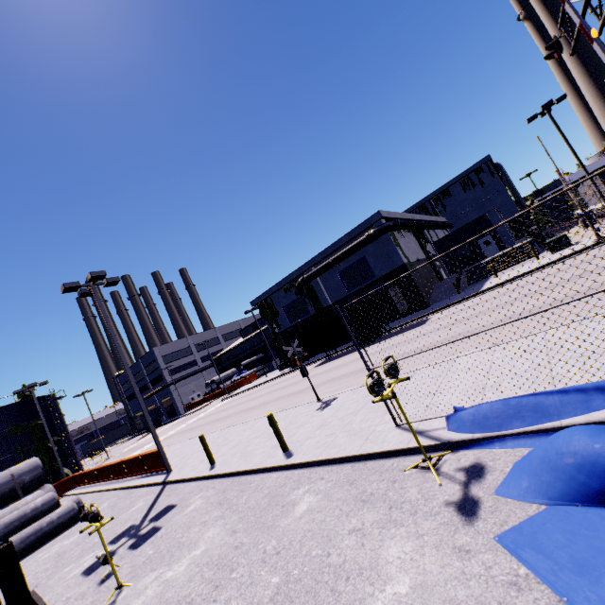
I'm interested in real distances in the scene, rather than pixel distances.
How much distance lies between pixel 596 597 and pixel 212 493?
8940 millimetres

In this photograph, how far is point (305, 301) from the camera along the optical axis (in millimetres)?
38438

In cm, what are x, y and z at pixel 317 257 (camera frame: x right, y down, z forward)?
(169, -518, 3491)

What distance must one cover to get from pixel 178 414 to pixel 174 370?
919cm

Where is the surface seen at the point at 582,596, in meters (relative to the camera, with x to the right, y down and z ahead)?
(2.25, 2.36, 2.43)

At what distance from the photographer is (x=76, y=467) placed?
4397 centimetres

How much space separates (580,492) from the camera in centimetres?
320

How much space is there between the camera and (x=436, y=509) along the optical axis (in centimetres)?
417

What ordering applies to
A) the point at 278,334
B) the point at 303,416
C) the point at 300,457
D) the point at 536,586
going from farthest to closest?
the point at 278,334, the point at 303,416, the point at 300,457, the point at 536,586

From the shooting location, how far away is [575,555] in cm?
274

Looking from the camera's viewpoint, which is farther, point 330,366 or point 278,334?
point 278,334

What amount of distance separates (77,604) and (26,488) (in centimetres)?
1575

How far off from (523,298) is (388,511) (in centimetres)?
1436

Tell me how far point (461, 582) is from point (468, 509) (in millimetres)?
1021

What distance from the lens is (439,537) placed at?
372cm

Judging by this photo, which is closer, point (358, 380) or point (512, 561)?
point (512, 561)

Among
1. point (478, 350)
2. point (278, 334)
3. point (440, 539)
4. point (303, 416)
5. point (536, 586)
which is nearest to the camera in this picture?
point (536, 586)

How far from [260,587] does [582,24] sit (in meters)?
13.1

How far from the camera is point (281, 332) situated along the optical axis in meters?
41.9

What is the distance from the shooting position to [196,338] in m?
71.7

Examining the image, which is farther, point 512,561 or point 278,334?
point 278,334

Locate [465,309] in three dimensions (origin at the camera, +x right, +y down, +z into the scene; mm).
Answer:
(10630, 462, 19719)

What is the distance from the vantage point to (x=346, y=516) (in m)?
4.96
